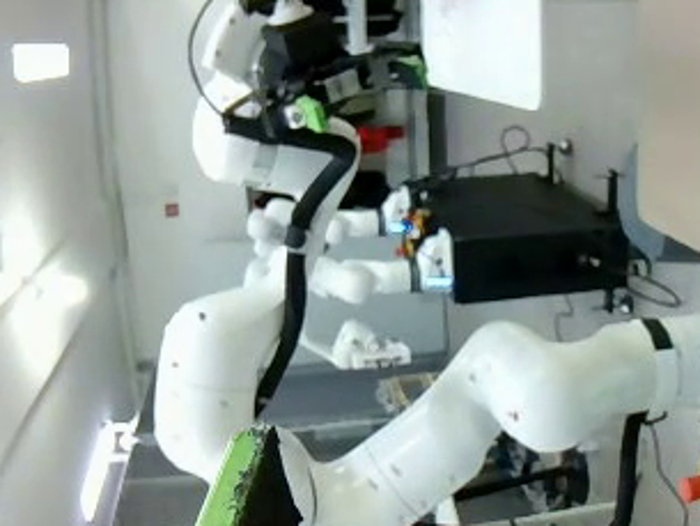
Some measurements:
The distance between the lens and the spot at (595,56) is 291 cm.
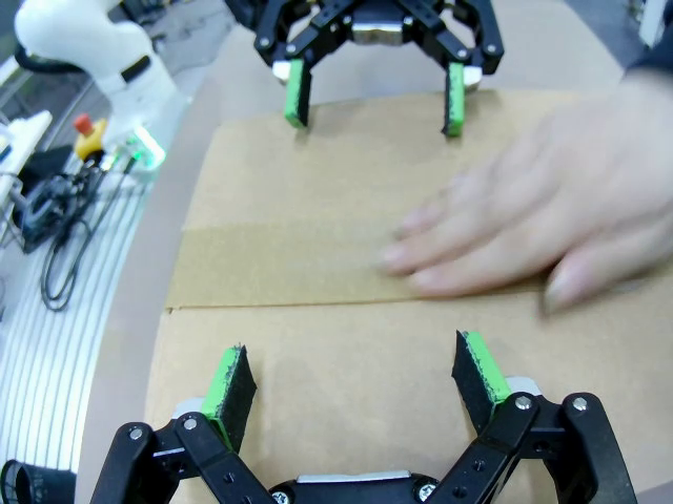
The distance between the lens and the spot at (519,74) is 39 cm.
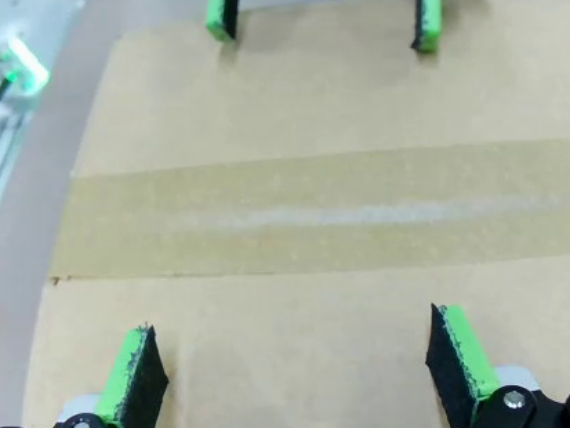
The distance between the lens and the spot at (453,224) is 16 cm.
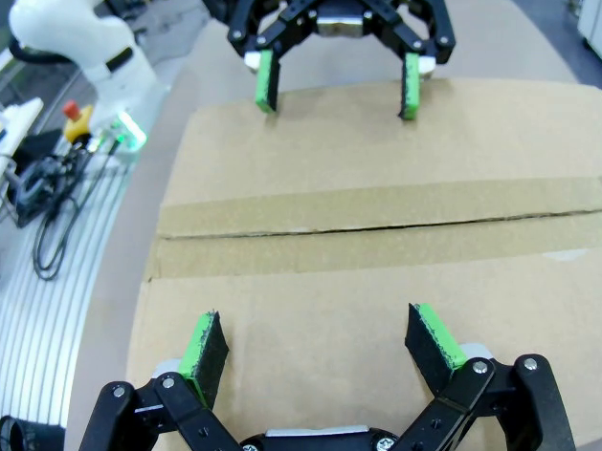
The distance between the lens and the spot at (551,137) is 18 cm.
